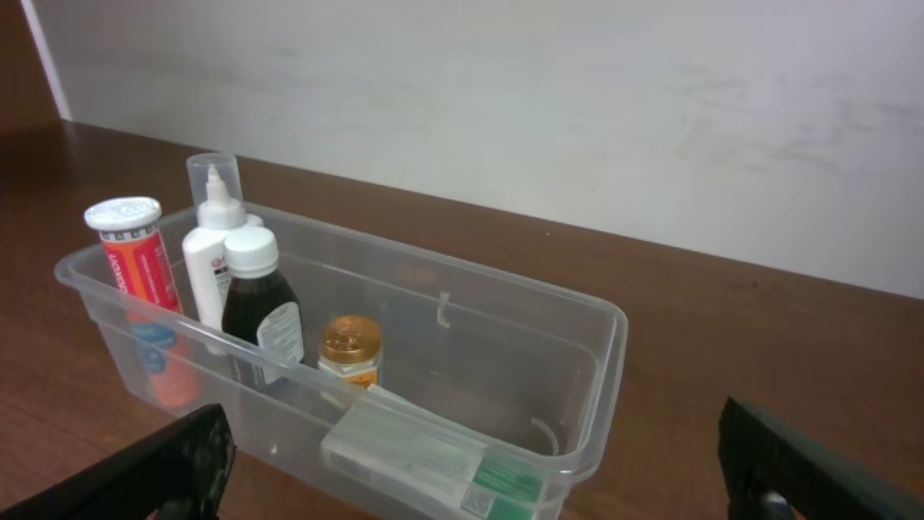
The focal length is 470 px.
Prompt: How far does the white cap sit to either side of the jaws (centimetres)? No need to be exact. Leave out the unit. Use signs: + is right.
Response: -18

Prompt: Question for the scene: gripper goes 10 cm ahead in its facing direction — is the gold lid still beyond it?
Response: yes

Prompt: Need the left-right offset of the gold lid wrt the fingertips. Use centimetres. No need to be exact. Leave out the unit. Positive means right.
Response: -7

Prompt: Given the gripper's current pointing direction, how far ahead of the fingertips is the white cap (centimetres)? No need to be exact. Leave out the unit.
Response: 16

